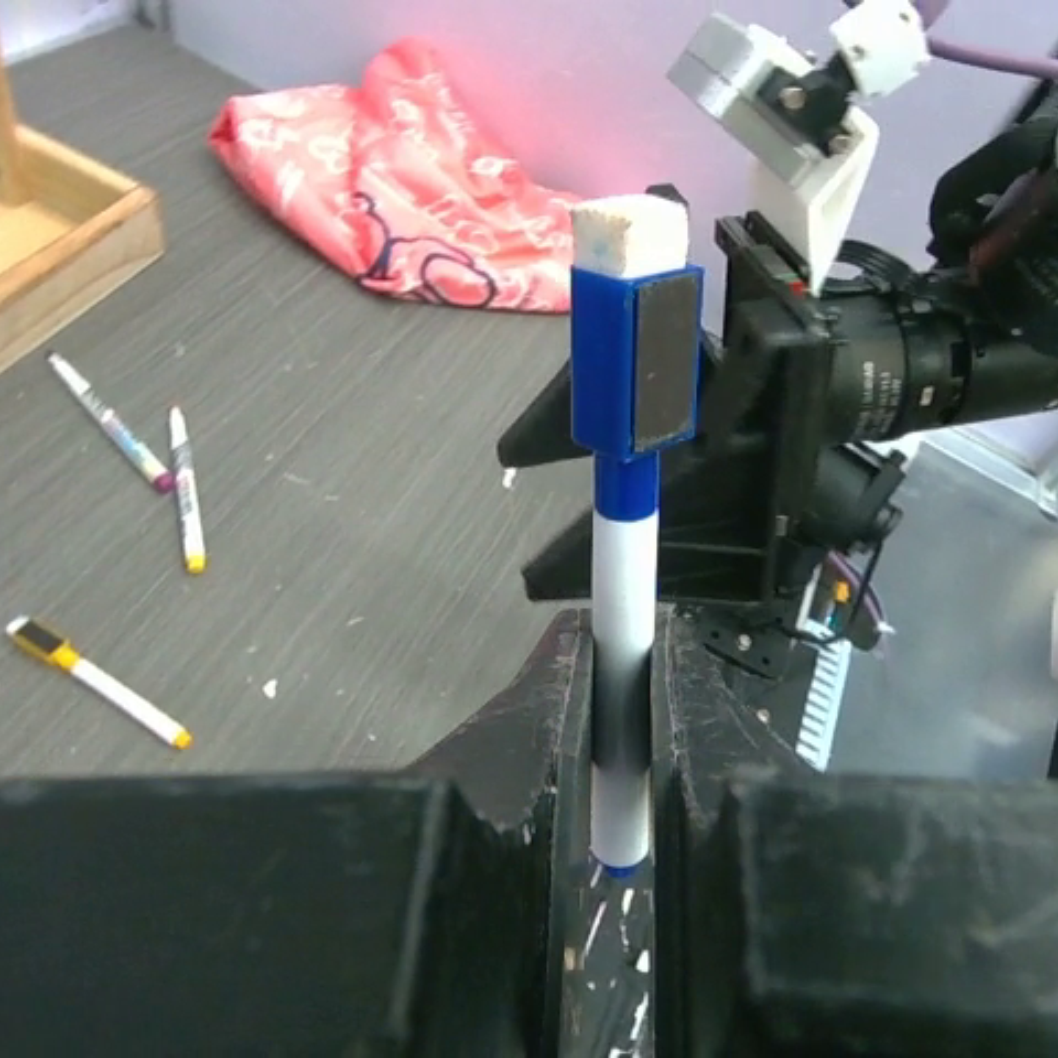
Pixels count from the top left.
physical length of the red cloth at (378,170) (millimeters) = 281
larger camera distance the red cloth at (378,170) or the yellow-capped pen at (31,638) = red cloth
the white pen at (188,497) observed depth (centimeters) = 52.9
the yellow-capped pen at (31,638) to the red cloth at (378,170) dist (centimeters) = 46.0
